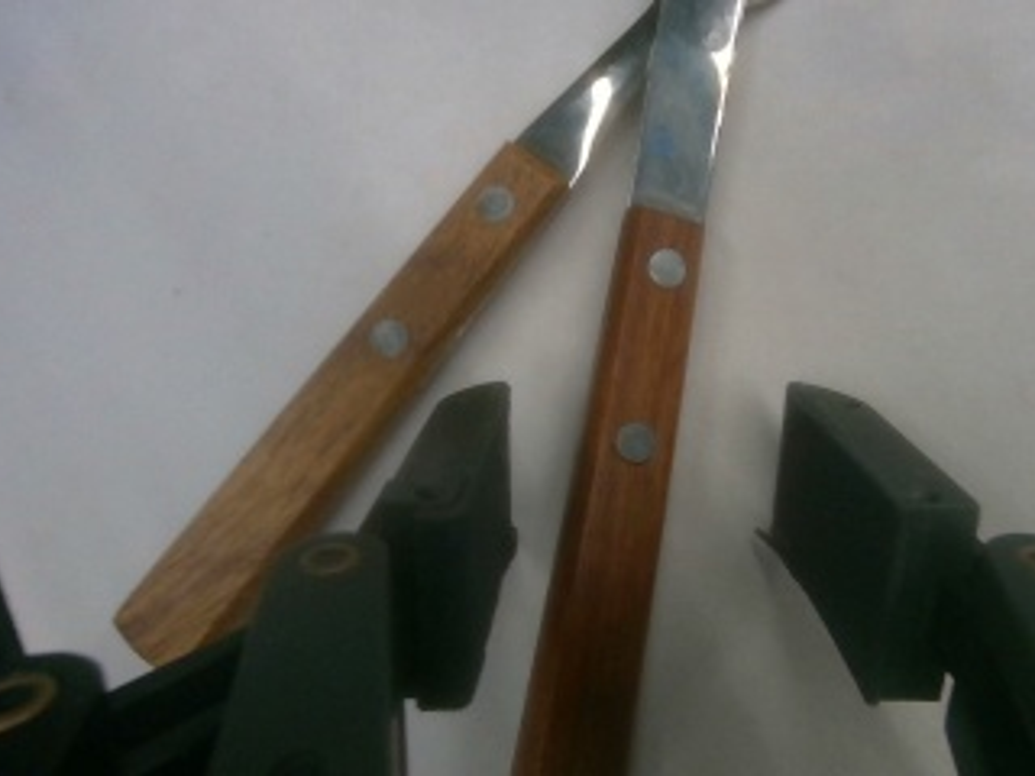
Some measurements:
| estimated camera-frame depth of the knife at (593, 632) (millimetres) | 98 |
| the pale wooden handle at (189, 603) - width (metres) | 0.014 |
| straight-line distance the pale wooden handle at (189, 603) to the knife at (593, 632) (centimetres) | 6.1 |
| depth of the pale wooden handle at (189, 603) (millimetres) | 105 |
